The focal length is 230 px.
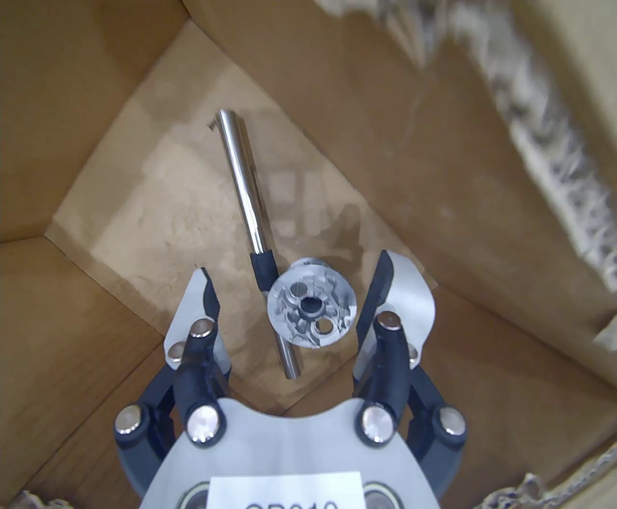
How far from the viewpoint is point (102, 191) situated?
0.187 m

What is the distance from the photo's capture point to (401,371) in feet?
0.217

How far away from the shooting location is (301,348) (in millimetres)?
224

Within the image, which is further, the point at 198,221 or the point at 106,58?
the point at 198,221

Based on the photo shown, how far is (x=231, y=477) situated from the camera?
0.167 ft

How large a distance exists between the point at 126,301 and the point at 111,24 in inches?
7.89

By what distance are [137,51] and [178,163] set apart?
7.4cm

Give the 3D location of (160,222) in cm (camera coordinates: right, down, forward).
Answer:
(-11.6, -3.1, 19.3)

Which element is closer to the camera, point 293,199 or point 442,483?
point 442,483

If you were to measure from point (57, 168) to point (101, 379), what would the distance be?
150 mm

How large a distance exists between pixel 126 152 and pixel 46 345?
0.483 feet

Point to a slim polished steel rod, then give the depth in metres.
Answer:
(242, 193), 0.170 metres

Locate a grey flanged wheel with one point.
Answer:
(313, 309)

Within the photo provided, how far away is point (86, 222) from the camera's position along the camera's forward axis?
19.3 cm

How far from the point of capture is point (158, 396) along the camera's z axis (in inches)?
3.07

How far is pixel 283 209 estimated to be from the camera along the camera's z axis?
18.8 centimetres

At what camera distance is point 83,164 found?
17.0 cm

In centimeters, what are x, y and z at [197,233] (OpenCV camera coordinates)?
(-8.6, -2.2, 19.5)
